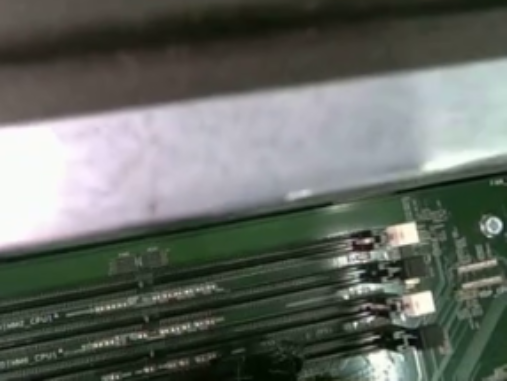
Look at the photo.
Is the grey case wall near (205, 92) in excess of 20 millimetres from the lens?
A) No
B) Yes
B
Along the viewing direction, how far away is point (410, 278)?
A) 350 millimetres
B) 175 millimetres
B
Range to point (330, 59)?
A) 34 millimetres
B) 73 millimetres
A
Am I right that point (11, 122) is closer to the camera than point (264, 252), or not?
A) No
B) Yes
B
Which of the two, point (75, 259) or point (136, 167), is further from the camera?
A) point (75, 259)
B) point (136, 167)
A
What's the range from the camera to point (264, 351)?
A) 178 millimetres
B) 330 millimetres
A
